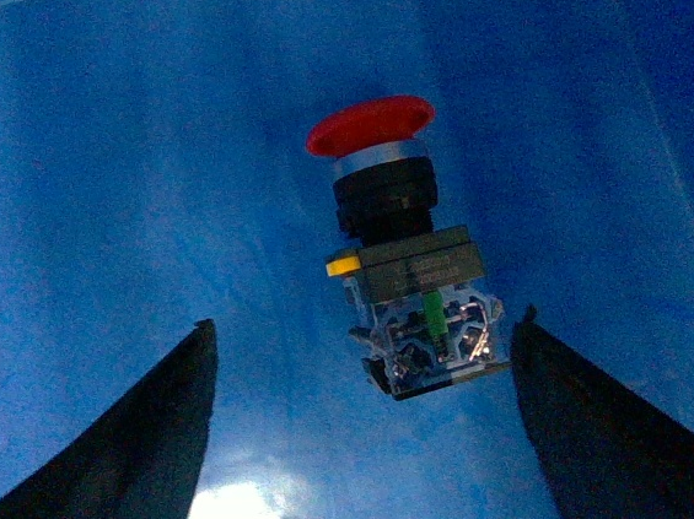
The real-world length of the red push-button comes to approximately 4 cm.
